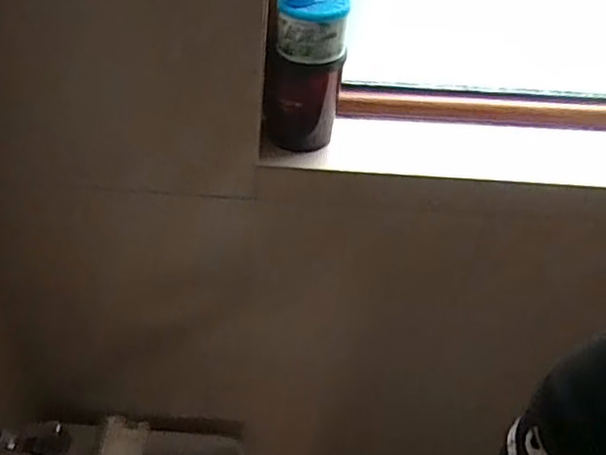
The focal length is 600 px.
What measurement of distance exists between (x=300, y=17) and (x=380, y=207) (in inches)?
9.09

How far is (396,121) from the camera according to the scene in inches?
28.17

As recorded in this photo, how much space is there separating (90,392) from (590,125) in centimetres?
79.0

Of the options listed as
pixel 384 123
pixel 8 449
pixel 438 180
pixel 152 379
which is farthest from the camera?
pixel 152 379

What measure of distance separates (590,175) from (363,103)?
29.0 cm

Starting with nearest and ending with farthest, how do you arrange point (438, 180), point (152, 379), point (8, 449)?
1. point (8, 449)
2. point (438, 180)
3. point (152, 379)

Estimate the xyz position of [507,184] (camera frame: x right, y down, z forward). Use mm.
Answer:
(212, -45, 646)

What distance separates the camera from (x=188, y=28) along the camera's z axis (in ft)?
1.914

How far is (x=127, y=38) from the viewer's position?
588 millimetres

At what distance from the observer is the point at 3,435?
1.834 ft

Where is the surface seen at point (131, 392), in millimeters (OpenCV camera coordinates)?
(-271, 258, 928)

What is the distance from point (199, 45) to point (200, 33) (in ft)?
0.044

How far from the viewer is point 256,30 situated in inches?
22.65

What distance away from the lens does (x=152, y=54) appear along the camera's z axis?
602 millimetres

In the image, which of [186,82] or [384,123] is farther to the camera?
[384,123]

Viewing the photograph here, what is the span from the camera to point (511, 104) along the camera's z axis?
0.728 m

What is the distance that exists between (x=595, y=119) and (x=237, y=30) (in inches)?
17.34

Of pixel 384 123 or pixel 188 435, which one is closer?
pixel 384 123

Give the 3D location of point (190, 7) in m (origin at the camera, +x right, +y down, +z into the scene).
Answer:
(-0.110, -0.212, 0.568)

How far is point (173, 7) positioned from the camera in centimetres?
56.7

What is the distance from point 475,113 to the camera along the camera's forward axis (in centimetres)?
72.8

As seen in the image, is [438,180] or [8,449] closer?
[8,449]

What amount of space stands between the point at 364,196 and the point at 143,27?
291mm
